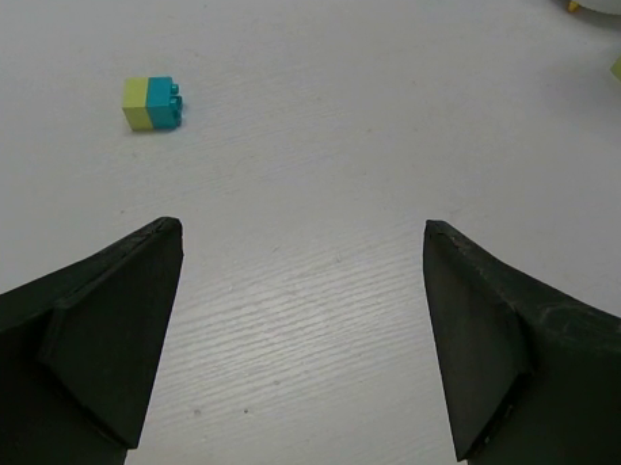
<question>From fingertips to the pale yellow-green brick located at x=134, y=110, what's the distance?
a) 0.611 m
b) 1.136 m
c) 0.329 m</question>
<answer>c) 0.329 m</answer>
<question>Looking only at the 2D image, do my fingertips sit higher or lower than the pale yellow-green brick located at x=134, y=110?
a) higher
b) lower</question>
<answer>b) lower</answer>
